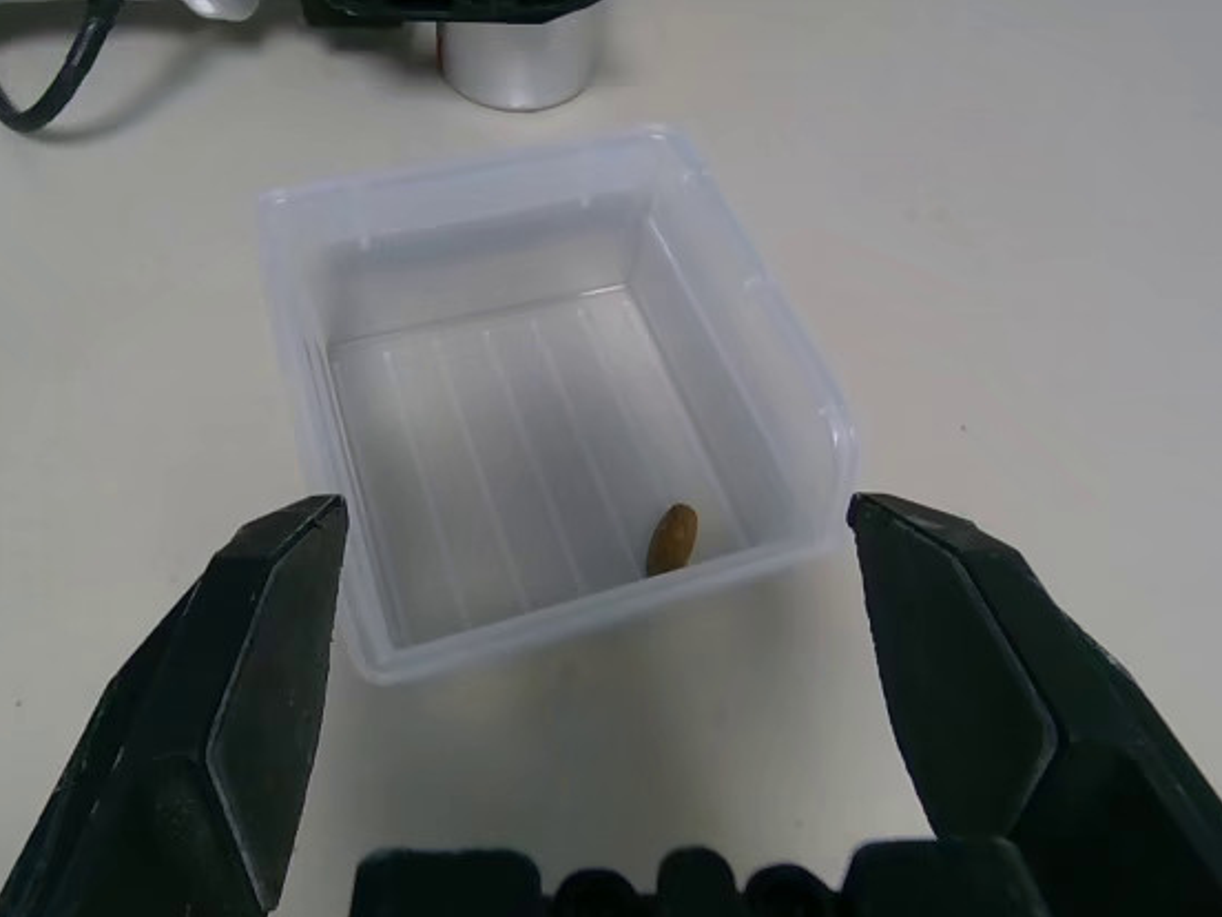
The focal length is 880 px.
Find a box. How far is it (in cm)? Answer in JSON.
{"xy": [643, 353], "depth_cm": 23.0}
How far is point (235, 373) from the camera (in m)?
0.226
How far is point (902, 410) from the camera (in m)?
0.218
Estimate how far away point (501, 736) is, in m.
0.181
